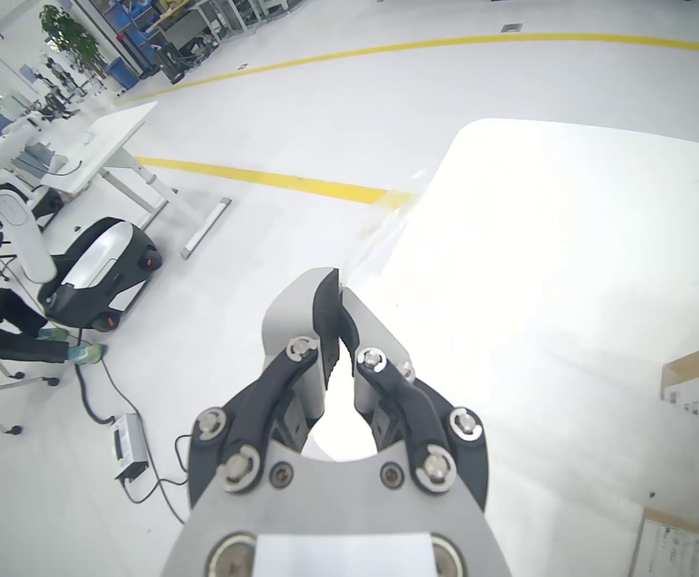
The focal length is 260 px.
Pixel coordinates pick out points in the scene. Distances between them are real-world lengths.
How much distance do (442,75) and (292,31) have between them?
95.72 inches

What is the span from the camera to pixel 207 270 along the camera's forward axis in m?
1.47

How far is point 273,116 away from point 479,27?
1.61 meters

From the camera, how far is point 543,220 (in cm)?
33.8

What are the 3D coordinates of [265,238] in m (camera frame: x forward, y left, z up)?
(1.423, 0.407, 0.288)

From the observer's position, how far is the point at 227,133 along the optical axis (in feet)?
7.15

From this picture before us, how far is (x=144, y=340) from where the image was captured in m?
1.39

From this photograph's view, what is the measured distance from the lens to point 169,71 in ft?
11.71

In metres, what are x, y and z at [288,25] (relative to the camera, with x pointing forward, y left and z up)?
(3.008, 0.644, 3.265)

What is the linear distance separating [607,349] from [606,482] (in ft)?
0.42

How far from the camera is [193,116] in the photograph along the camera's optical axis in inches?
105.10

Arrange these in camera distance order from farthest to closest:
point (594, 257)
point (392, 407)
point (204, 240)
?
point (204, 240) → point (594, 257) → point (392, 407)

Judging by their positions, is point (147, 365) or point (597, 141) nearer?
point (597, 141)

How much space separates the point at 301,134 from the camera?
177.2 centimetres

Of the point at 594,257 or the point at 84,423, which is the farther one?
the point at 84,423

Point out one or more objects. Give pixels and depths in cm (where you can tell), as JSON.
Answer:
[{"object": "power brick", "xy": [128, 446], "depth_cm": 104.2}, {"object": "thin clear tape strip", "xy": [383, 223]}]

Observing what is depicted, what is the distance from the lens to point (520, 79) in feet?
4.35

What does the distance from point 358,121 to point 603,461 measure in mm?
1876
